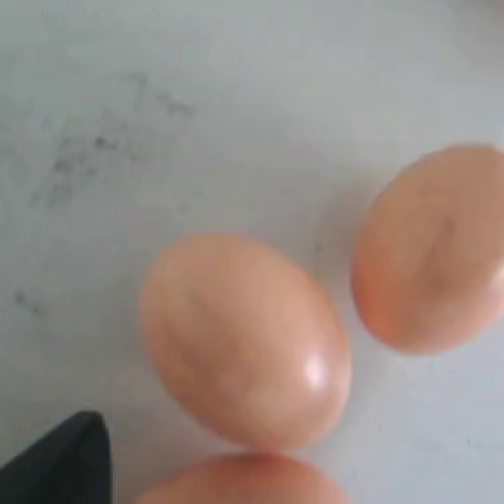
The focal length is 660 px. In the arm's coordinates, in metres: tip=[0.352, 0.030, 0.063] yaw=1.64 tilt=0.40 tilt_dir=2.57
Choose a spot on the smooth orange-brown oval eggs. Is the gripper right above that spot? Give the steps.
Smooth orange-brown oval eggs: at (246, 336)
Spot straight below the gripper: (296, 419)
Offset right in the picture ≈ -0.012 m
Offset up in the picture ≈ 0.019 m
Picture right, in the arm's axes = (cos(yaw), sin(yaw)) = (cos(1.64), sin(1.64)) = (-0.069, 0.998)
Picture up, in the arm's axes = (-sin(yaw), cos(yaw)) = (-0.998, -0.069)
Move = offset right * picture right + offset up * picture up = -0.012 * (-0.069, 0.998) + 0.019 * (-0.998, -0.069) = (-0.018, -0.013) m
Target = tip + move = (0.352, 0.030) + (-0.018, -0.013) = (0.334, 0.017) m
Distance to move = sqrt((-0.018)^2 + (-0.013)^2) = 0.022 m
Lined up (within 0.02 m)? 0.022 >= 0.02, so no
